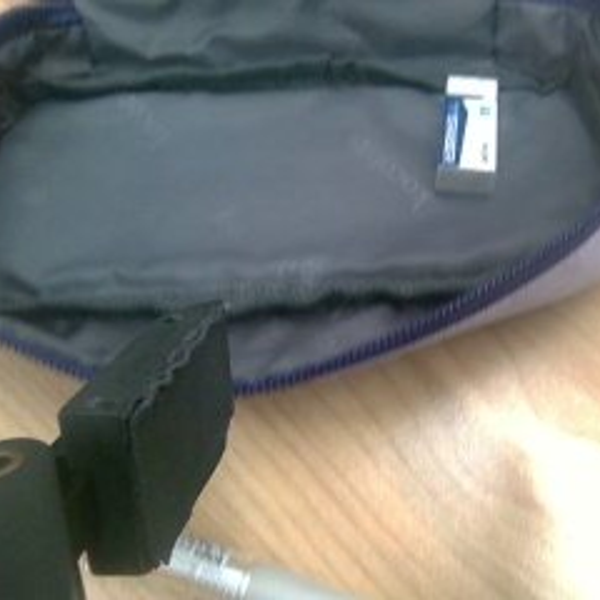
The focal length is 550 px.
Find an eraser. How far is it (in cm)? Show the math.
Position in the image: (468, 133)
Edges: (443, 133), (496, 133)
Size in pixels = 496 - 443 = 53 px
Real size ≈ 1.6 cm
Distance from the camera = focal length × real size / size in pixels = 550 × 1.6 / 53 = 16.6 cm
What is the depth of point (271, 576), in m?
0.130
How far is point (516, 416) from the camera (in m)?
0.148
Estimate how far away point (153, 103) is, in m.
0.192
